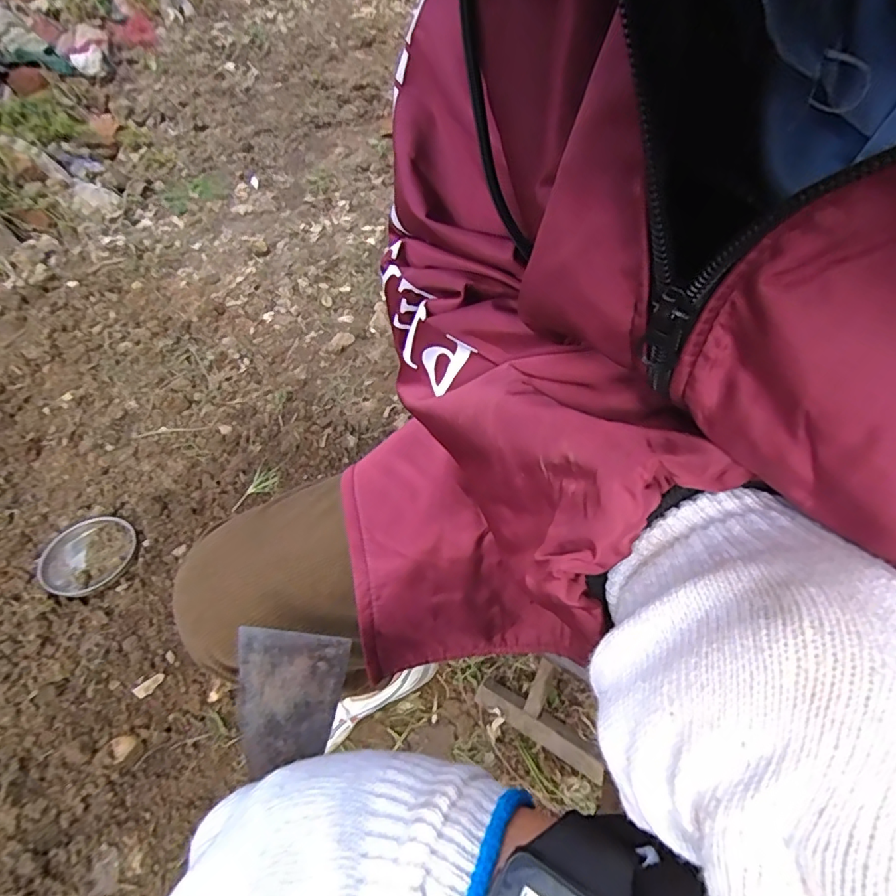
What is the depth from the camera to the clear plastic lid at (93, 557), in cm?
85.1
